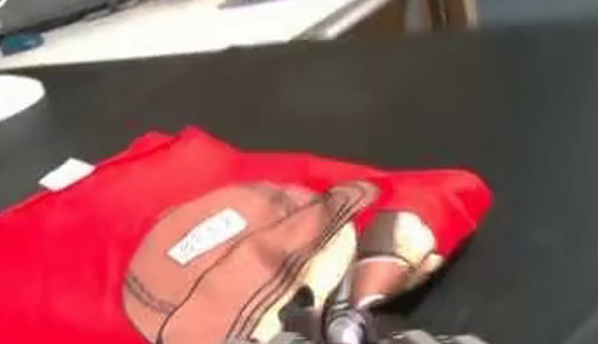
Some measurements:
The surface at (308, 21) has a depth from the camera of 0.83 meters.
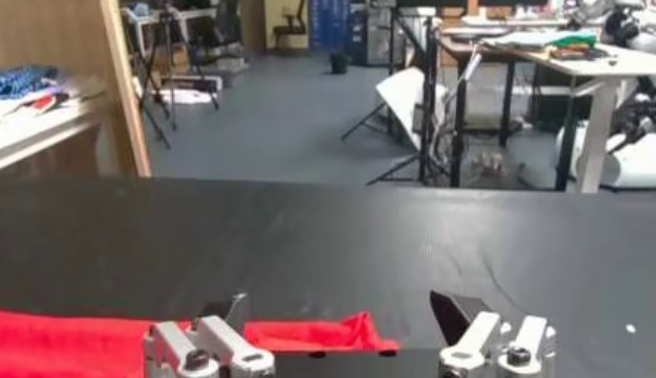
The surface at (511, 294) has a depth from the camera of 0.40 meters.
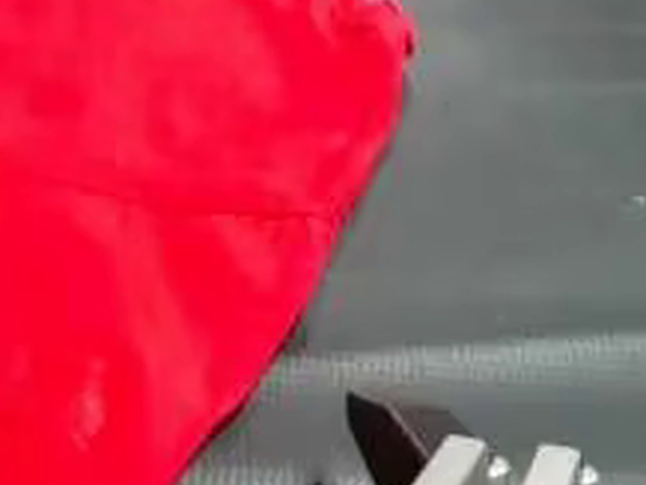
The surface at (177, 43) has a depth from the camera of 0.36 meters.
